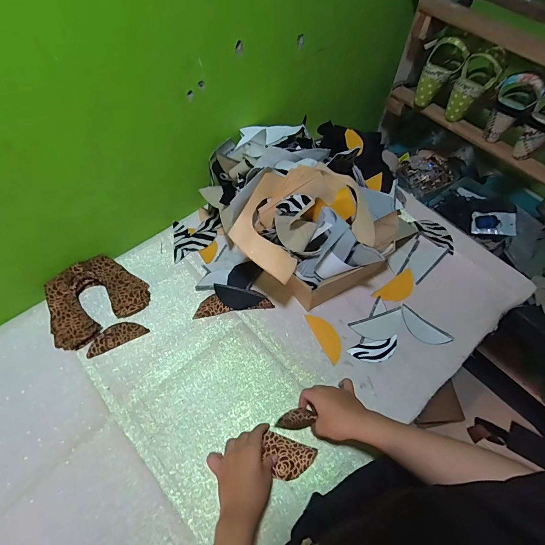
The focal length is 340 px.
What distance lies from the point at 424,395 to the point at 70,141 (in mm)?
705

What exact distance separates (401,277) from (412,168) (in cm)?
41.9

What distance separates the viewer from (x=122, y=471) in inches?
20.39

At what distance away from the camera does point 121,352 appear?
23.83 inches

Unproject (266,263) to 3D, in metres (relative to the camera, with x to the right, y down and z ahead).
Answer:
(-0.009, -0.014, 0.536)

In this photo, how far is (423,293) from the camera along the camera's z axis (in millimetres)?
690

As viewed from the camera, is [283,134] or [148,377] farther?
[283,134]

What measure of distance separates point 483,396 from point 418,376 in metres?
0.92

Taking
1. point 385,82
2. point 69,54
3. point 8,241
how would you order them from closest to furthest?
point 69,54 → point 8,241 → point 385,82

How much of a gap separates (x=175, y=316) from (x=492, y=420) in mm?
1254

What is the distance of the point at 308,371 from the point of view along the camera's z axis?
1.993 ft

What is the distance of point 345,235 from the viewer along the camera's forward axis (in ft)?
1.79

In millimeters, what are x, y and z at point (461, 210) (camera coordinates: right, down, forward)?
(509, -168, 892)

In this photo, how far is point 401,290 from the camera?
69.1 cm

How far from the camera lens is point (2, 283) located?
0.57 m

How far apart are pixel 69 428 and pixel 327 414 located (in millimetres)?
410

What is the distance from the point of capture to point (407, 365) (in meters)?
0.61

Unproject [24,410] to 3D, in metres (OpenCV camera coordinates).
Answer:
(-0.405, 0.225, 0.557)

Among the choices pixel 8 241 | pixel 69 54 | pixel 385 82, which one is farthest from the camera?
pixel 385 82

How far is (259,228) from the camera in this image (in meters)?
0.56

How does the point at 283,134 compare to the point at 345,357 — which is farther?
the point at 283,134

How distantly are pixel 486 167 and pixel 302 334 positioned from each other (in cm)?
90.8

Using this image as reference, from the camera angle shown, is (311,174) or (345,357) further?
(345,357)
